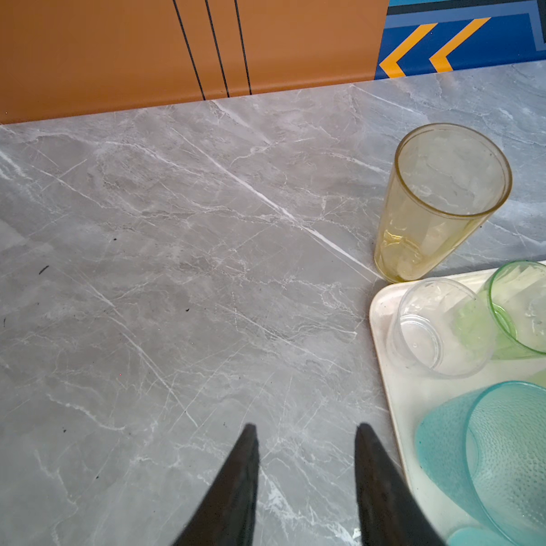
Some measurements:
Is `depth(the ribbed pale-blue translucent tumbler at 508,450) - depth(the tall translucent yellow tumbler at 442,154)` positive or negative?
negative
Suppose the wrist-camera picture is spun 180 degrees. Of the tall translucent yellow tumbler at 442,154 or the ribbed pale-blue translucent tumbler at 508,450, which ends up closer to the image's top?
the ribbed pale-blue translucent tumbler
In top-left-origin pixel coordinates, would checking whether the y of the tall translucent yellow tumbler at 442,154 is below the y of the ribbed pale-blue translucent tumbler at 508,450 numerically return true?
yes
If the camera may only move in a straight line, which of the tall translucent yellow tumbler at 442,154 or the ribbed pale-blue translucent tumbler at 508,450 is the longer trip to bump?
the tall translucent yellow tumbler
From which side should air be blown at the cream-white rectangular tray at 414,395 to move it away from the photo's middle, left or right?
left
